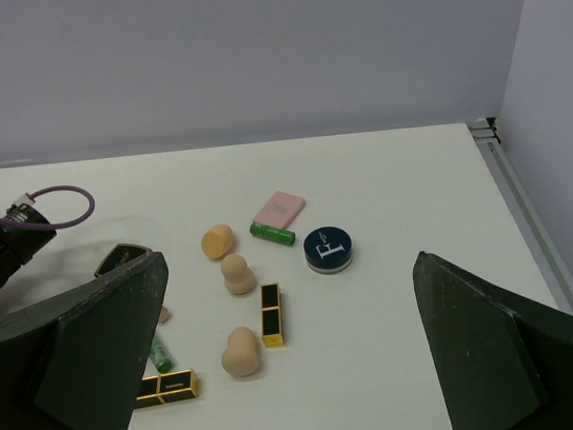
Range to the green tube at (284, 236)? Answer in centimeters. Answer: 58.2 cm.
